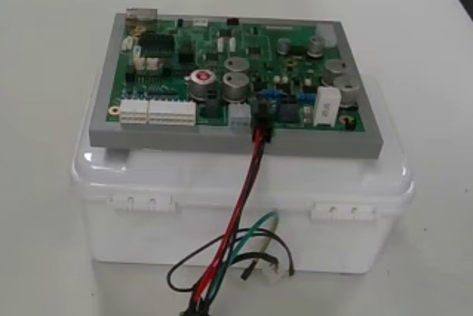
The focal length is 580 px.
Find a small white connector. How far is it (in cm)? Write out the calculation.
Pixel: (156, 113)
Opposite edges: (148, 112), (196, 114)
Apparent size = sqrt((196 - 148)^2 + (114 - 112)^2) = 48 px
Physical size: about 3.2 cm
Depth = focal length * physical size / apparent size = 580 * 3.2 / 48 = 38.7 cm
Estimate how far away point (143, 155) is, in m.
0.41
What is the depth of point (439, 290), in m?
0.49
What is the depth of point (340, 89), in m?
0.41
